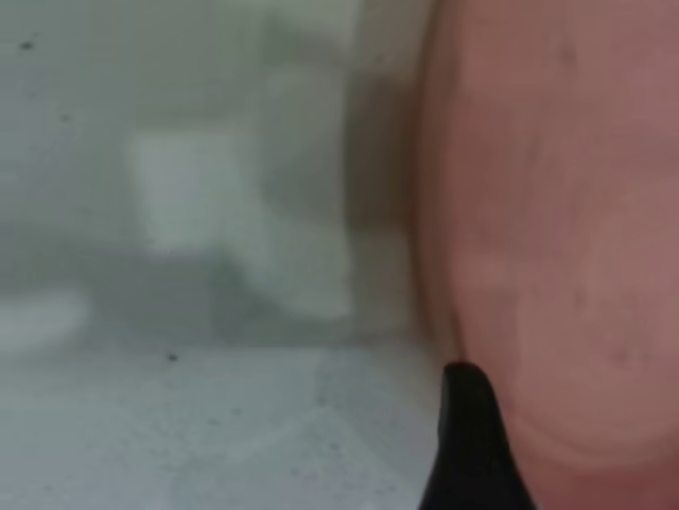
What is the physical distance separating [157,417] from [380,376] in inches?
1.92

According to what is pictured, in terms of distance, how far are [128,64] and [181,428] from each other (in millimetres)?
65

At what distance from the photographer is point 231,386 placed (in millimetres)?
126

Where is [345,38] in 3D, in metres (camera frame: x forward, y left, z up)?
(0.127, 0.000, 0.044)

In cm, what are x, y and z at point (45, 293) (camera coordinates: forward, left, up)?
(10.6, 4.9, -0.5)

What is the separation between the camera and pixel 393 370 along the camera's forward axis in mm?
145

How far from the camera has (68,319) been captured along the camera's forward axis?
10.8cm

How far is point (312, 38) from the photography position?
12.4 centimetres

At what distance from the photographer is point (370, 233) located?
0.14m

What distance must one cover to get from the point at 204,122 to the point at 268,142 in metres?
0.01

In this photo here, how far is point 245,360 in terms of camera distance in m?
0.13

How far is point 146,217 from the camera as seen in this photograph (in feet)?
0.37

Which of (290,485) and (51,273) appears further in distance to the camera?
(290,485)

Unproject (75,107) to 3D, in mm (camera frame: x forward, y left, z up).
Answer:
(104, 43, 25)

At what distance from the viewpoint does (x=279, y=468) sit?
0.14 metres

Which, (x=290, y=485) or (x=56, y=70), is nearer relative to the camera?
(x=56, y=70)

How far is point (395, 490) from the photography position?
0.15 m

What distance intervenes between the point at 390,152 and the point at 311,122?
19mm

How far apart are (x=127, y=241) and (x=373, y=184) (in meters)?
0.05

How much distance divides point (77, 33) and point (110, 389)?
0.06 metres
